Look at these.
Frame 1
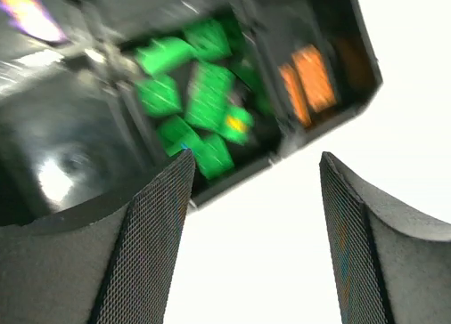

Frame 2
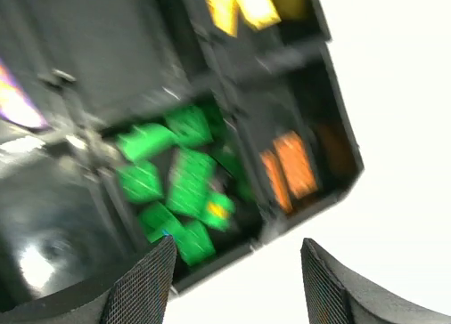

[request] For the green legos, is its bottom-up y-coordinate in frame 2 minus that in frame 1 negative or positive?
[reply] negative
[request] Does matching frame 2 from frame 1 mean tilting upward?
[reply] yes
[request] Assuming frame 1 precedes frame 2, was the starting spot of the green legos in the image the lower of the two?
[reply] no
